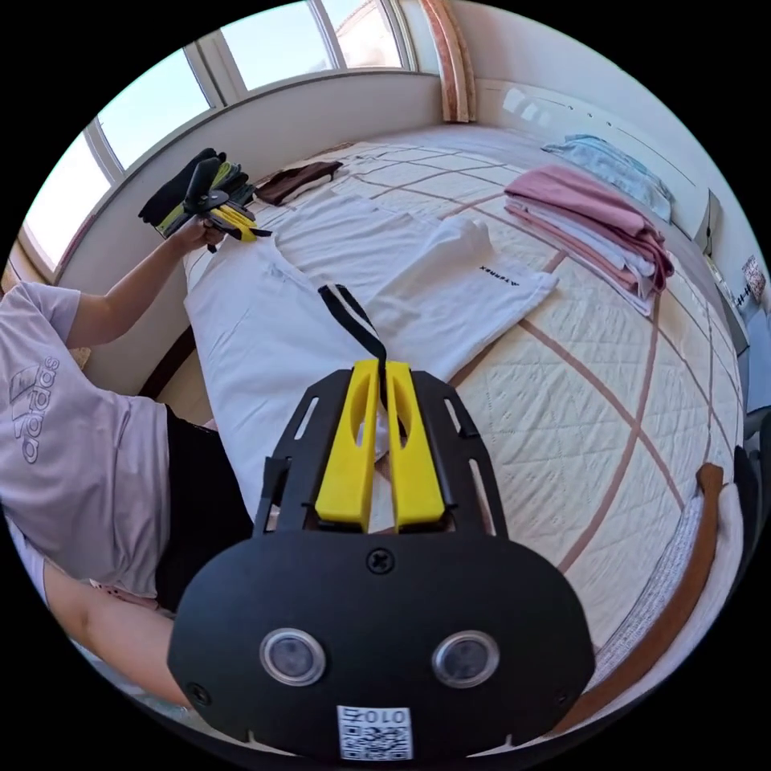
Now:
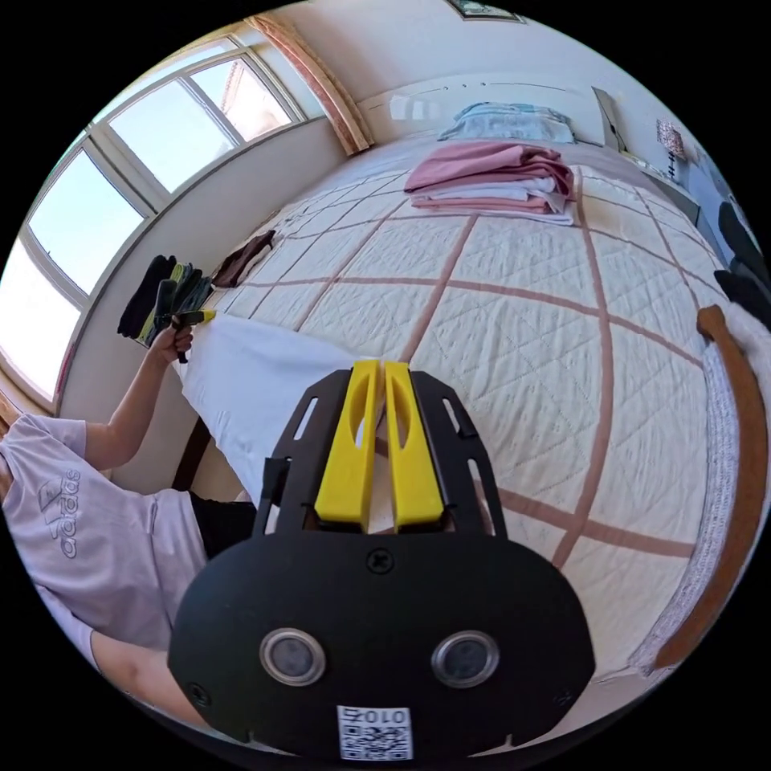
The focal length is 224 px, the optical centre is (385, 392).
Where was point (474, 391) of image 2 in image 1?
[502, 456]
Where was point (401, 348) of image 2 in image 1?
[445, 371]
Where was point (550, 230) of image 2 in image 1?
[627, 311]
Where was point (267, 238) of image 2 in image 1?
[331, 168]
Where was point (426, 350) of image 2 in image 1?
[472, 388]
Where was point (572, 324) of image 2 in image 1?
[609, 425]
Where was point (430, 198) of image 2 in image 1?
[526, 210]
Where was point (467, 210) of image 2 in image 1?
[557, 243]
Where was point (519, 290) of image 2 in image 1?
[580, 364]
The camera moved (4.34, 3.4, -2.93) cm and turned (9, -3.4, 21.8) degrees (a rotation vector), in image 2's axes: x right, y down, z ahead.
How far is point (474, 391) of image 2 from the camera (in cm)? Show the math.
Same point in image 1: (502, 456)
Lens distortion: too large to triangulate
Estimated depth ≈ 17.4 cm
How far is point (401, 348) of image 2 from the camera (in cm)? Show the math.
Same point in image 1: (445, 371)
Lens distortion: small
With the camera's turn undone = (445, 371) rotated by (-9, 3.4, -21.8) degrees = (453, 382)
Disparity in x = 453 - 401 = 52 px
Pixels from centre = 453 - 385 = 68 px
Depth = (focal length * move right - pixels from centre * move ahead) / disparity = (224 * 4.34 - 68 * (-2.93)) / 52 = (972.16 - (-199.24)) / 52 = 1171.4 / 52 = 22.5 cm
